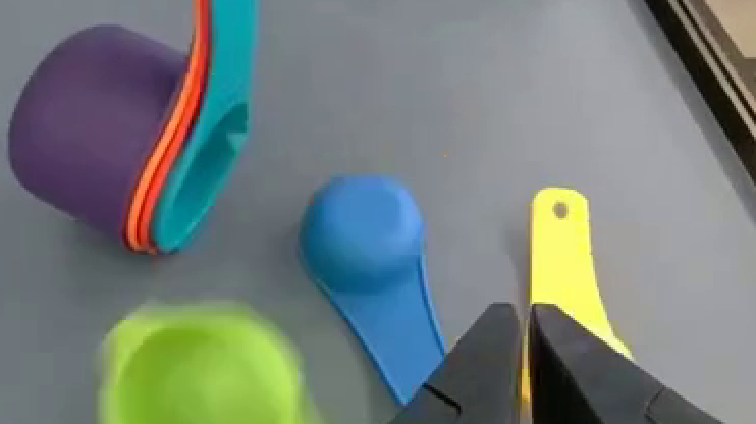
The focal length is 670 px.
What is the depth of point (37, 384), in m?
0.258
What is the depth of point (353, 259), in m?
0.298
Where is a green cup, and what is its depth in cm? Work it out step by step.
Pixel: (206, 412)
Endpoints: (102, 390), (302, 390)
Apparent size = 302 - 102 = 200 px
Physical size: about 7.1 cm
Distance from the camera = focal length * physical size / apparent size = 670 * 7.1 / 200 = 23.8 cm
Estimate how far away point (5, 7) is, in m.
0.374
